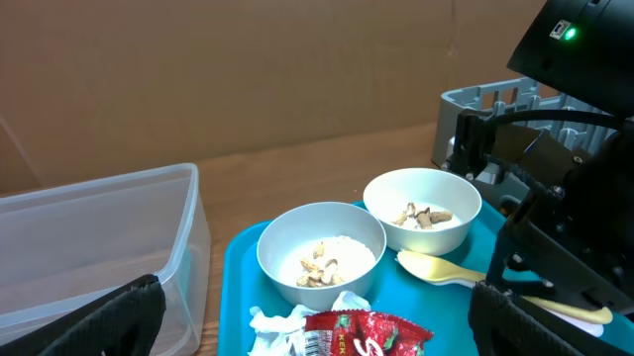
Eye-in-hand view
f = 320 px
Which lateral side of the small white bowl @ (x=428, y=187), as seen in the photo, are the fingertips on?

left

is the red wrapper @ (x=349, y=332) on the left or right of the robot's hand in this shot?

right

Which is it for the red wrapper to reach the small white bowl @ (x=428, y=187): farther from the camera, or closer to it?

farther

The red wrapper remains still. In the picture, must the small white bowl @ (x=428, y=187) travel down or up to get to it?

down

